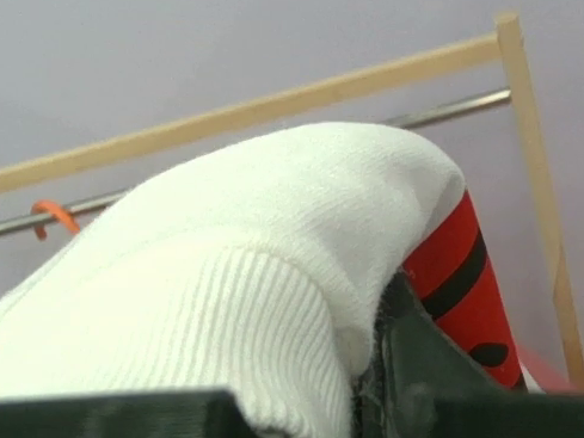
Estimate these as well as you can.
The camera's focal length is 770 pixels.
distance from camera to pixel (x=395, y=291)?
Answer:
114 mm
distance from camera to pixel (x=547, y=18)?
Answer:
579 mm
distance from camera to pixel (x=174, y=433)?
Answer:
35 mm
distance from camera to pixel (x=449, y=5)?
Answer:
592 mm
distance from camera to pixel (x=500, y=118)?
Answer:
625 mm
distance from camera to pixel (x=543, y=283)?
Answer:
683 mm
